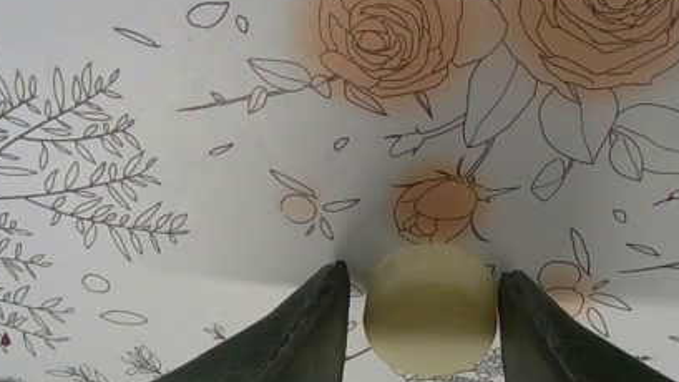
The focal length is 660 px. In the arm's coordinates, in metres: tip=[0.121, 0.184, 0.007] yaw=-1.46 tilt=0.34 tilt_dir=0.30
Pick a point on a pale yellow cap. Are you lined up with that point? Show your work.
Pale yellow cap: pixel (430, 309)
Where the gripper would land: (422, 282)
Gap right in the image: about 0.003 m
Gap up in the image: about 0.001 m
Image right, in the arm's axes = (cos(yaw), sin(yaw)) = (cos(-1.46), sin(-1.46)) = (0.111, -0.994)
Image up, in the arm's axes = (-sin(yaw), cos(yaw)) = (0.994, 0.111)
Move = gap right * image right + gap up * image up = 0.003 * (0.111, -0.994) + 0.001 * (0.994, 0.111) = (0.001, -0.003) m
Target = tip + move = (0.121, 0.184) + (0.001, -0.003) = (0.122, 0.181) m
Length of the move = sqrt(0.001^2 + (-0.003)^2) = 0.003 m
Lined up (within 0.02 m)? 0.003 < 0.02, so yes
